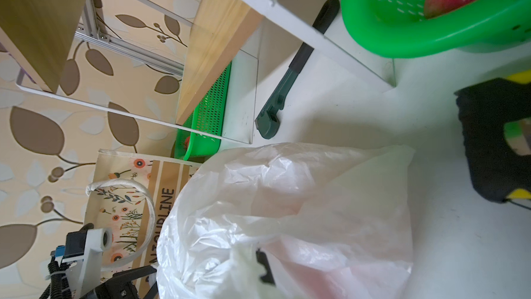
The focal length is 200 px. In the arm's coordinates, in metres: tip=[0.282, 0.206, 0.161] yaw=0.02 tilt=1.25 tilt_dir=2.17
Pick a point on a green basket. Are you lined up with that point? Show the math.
Green basket: at (381, 2)
Going straight down, the gripper lands at: (405, 257)
Offset right in the picture ≈ 0.069 m, ignoring height (the point only appears left of the landing spot because of the viewpoint)
Offset up in the picture ≈ 0.154 m
Picture right, in the arm's axes = (cos(yaw), sin(yaw)) = (cos(0.02), sin(0.02)) = (1.000, 0.020)
Picture up, in the arm's axes = (-sin(yaw), cos(yaw)) = (-0.020, 1.000)
Move = offset right × picture right + offset up × picture up = 0.069 × (1.000, 0.020) + 0.154 × (-0.020, 1.000) = (0.066, 0.155) m
Goal = tip + move = (0.282, 0.206) + (0.066, 0.155) = (0.348, 0.361) m
Length of the move = √(0.066² + 0.155²) = 0.168 m
Lined up (within 0.02 m)? 0.168 ≥ 0.02, so no
